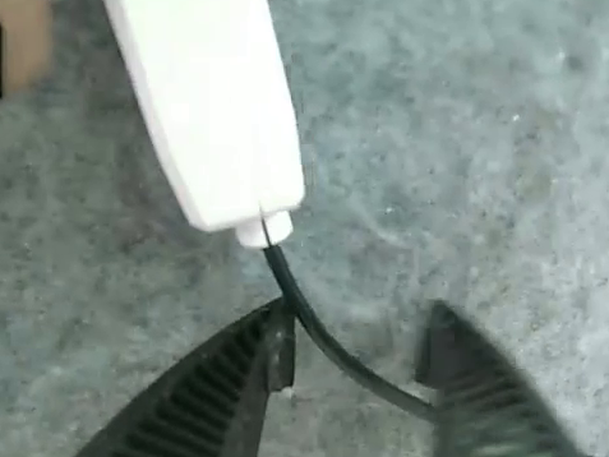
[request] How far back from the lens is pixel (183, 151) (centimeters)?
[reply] 8.8 cm
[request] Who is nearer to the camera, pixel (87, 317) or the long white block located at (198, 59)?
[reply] the long white block located at (198, 59)
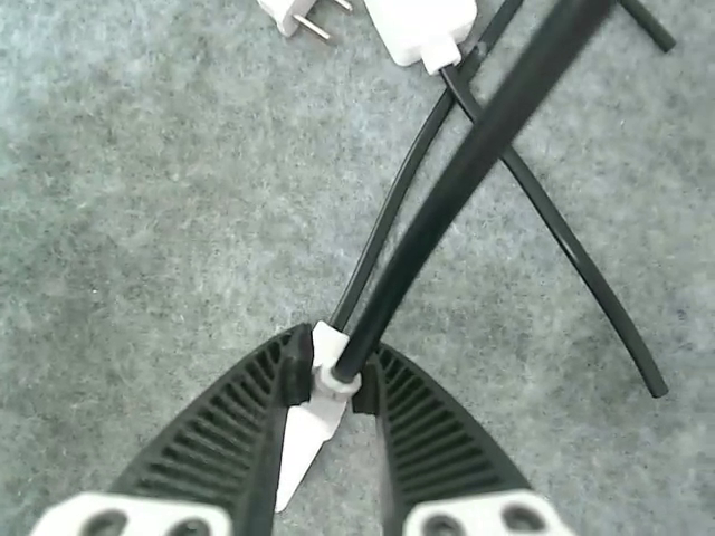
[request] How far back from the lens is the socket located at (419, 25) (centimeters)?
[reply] 15.9 cm
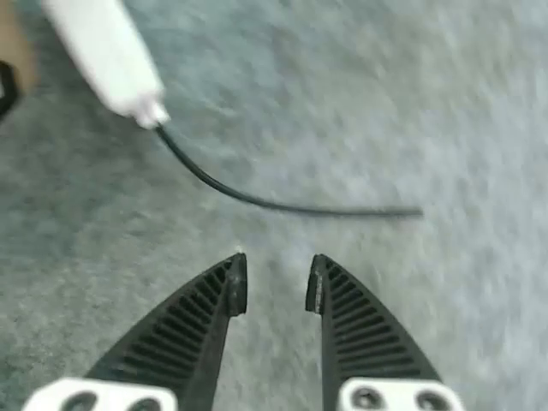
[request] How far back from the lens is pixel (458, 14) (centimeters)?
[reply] 18.1 cm
